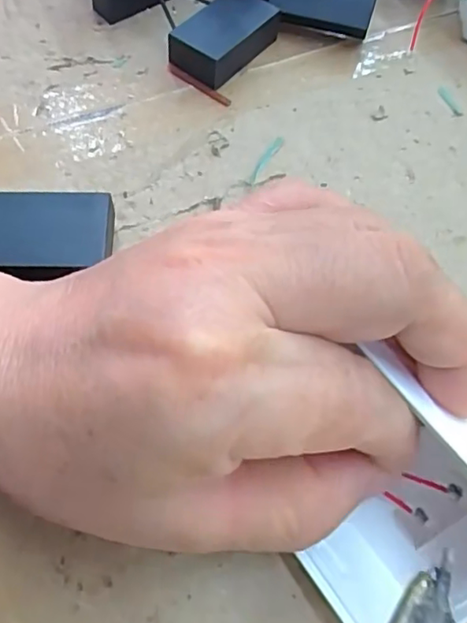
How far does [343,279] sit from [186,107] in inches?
6.31

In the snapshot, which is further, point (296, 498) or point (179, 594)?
point (179, 594)

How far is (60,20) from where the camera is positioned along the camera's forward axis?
267mm

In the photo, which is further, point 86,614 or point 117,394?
point 86,614

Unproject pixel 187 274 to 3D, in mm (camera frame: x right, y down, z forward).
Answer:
(-9, -8, 117)

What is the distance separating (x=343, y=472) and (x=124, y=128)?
0.547 ft

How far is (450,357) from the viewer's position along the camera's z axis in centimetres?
13.3

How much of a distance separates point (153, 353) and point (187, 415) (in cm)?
1.3

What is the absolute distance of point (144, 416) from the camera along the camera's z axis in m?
0.11

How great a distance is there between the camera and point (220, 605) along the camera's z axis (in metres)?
0.17

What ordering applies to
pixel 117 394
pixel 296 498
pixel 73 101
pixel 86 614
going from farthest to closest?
1. pixel 73 101
2. pixel 86 614
3. pixel 296 498
4. pixel 117 394

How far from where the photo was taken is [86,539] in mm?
173

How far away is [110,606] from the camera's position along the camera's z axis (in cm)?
16.7

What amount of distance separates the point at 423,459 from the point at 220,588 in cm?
6.5

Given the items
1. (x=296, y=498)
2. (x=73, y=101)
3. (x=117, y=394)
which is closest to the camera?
(x=117, y=394)

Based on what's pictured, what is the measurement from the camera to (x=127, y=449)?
11.4 cm

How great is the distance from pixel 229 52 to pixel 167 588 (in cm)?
20.0

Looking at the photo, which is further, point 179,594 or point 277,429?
point 179,594

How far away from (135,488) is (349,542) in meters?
0.07

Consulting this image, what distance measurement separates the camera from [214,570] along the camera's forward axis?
0.569ft

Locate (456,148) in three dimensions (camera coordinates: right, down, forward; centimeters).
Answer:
(9.4, -6.9, 24.9)

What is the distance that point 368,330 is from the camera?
126mm

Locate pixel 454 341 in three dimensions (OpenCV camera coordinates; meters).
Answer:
(0.046, 0.006, 0.130)
